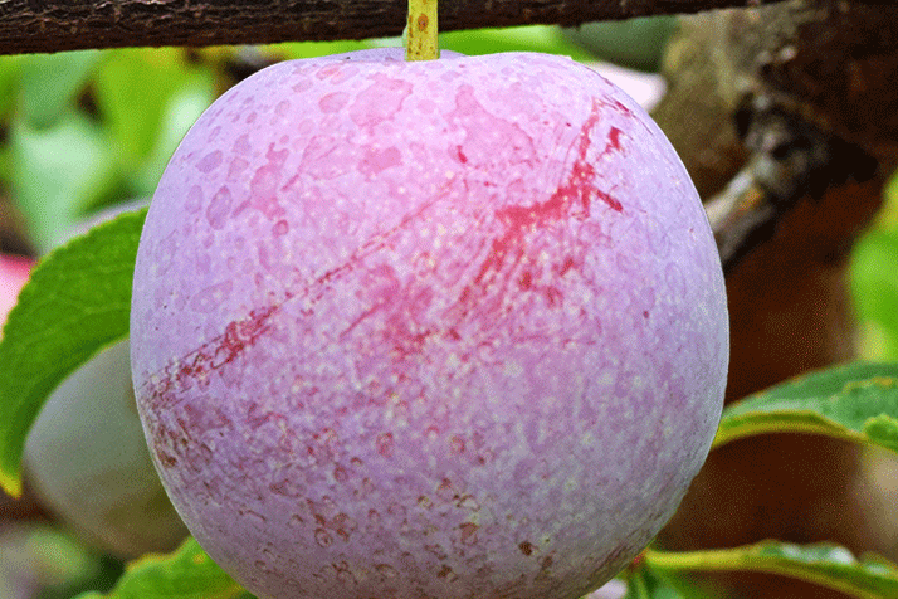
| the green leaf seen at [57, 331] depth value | 19.4 cm |
